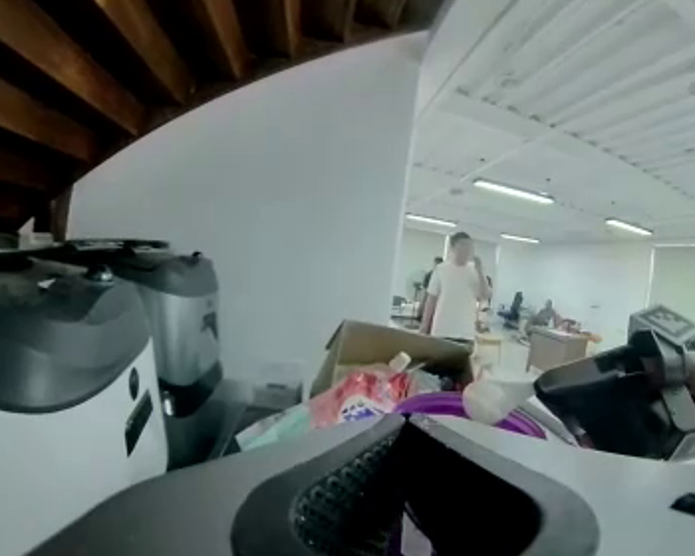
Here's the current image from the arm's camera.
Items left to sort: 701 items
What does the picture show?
A gripper's view of an open cardboard box and plastic packaging beside a white wall, with a person in a white shirt standing in a bright room behind.
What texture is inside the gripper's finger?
Bumpy, with small raised ridges
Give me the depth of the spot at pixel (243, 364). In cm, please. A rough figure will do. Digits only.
149
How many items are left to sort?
There are 701 items left to sort.
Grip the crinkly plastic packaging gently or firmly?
Gently
